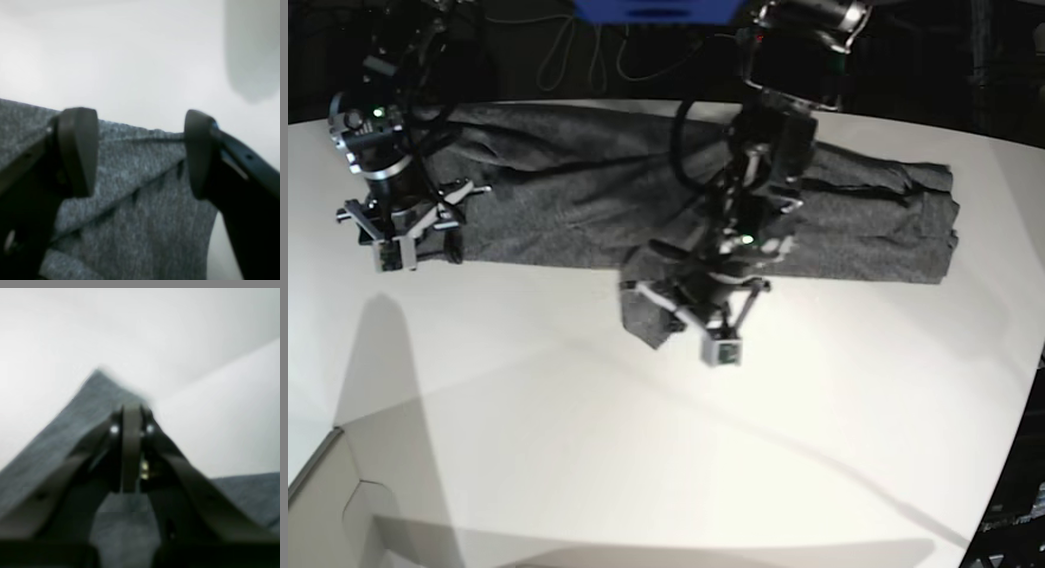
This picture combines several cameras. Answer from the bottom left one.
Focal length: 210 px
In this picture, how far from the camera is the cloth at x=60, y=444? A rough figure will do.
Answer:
The distance between the lens and the cloth at x=60, y=444 is 145 mm.
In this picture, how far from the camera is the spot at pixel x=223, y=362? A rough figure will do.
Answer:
The distance between the lens and the spot at pixel x=223, y=362 is 215 mm.
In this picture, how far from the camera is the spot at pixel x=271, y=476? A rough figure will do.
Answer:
The distance between the lens and the spot at pixel x=271, y=476 is 219 mm.
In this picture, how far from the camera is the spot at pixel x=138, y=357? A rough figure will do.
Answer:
The distance between the lens and the spot at pixel x=138, y=357 is 179 mm.
